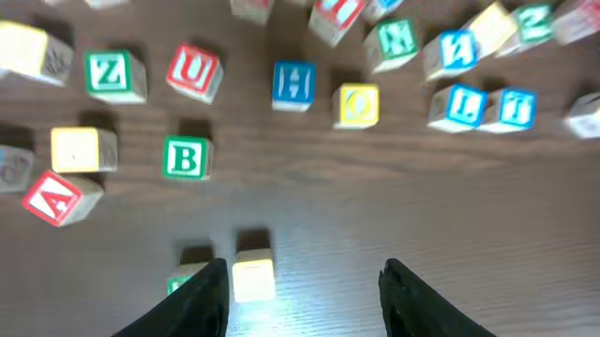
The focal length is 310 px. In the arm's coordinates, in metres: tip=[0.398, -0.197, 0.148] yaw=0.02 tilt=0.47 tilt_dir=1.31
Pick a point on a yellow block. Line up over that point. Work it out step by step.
Yellow block: pixel (23, 38)
Spot straight below the gripper: (273, 207)
Offset right in the picture ≈ -0.173 m
Offset up in the picture ≈ 0.119 m
Picture right, in the arm's axes = (cos(yaw), sin(yaw)) = (cos(0.02), sin(0.02)) = (1.000, 0.020)
Picture up, in the arm's axes = (-sin(yaw), cos(yaw)) = (-0.020, 1.000)
Move = offset right × picture right + offset up × picture up = -0.173 × (1.000, 0.020) + 0.119 × (-0.020, 1.000) = (-0.175, 0.116) m
New position = tip + move = (0.398, -0.197) + (-0.175, 0.116) = (0.223, -0.081) m
Distance to move = √((-0.175)² + 0.116²) = 0.210 m
Lined up before moving (within 0.02 m)? 0.210 ≥ 0.02, so no
